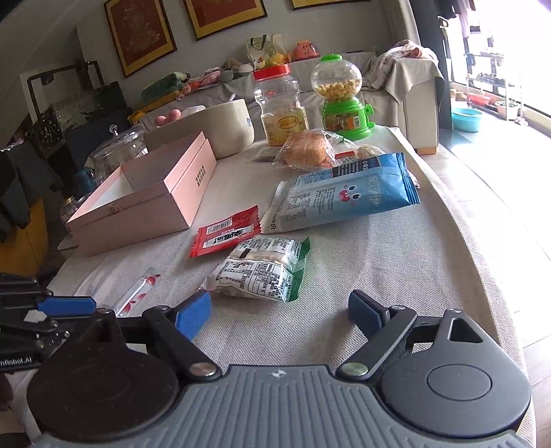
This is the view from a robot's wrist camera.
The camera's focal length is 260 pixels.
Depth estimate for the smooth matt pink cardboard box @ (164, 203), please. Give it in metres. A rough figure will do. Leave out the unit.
0.27
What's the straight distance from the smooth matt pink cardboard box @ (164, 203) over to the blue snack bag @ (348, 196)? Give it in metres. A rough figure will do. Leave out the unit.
0.20
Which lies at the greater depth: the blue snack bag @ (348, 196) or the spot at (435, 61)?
spot at (435, 61)
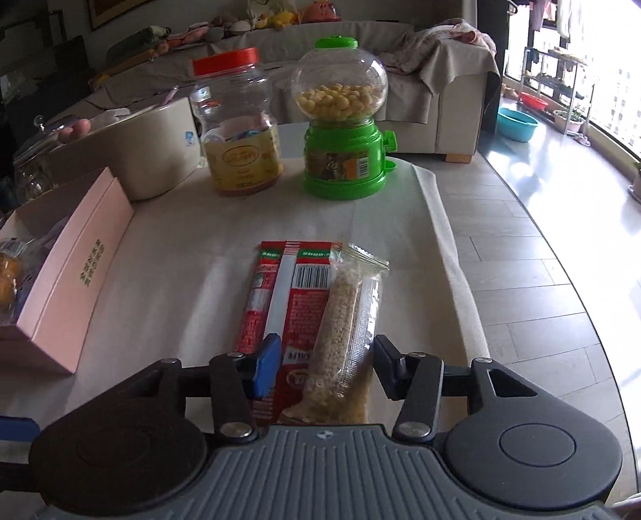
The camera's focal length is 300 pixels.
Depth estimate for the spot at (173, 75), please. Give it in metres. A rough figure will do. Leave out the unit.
1.56
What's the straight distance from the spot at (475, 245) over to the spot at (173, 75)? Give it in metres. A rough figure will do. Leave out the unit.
2.02
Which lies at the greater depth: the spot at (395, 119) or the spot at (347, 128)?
spot at (395, 119)
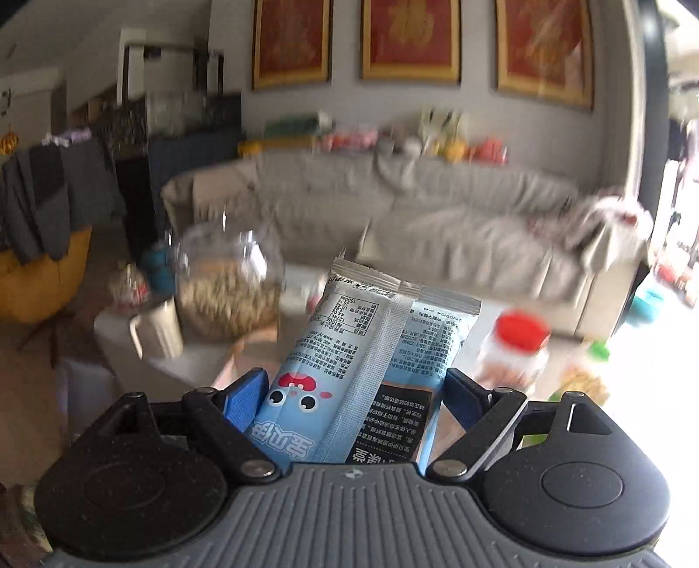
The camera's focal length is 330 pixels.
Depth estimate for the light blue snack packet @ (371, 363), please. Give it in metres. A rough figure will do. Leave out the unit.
0.13
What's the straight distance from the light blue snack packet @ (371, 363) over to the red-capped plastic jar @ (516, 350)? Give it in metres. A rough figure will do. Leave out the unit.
0.26
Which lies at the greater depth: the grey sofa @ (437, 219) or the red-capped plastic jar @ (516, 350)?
grey sofa
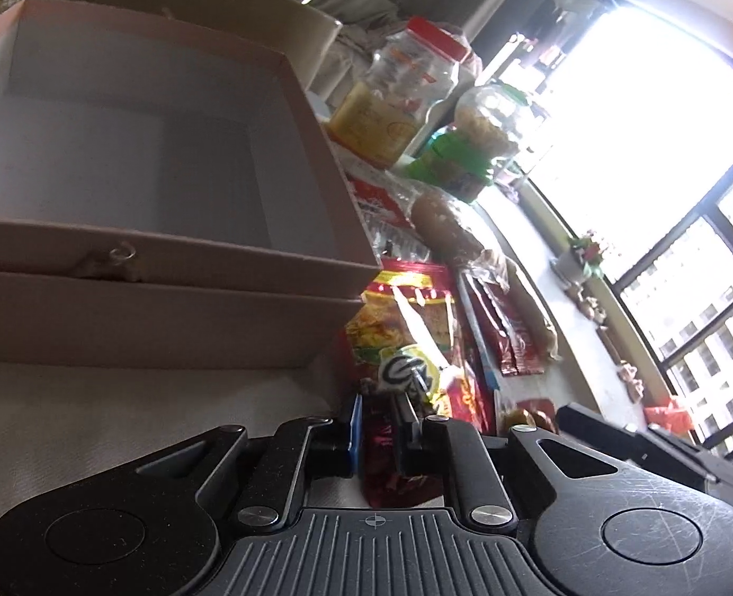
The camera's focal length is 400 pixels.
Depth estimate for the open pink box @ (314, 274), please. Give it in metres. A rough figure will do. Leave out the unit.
0.12
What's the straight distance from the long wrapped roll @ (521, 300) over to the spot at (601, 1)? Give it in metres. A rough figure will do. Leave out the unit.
3.21
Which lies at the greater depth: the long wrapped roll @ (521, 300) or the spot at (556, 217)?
spot at (556, 217)
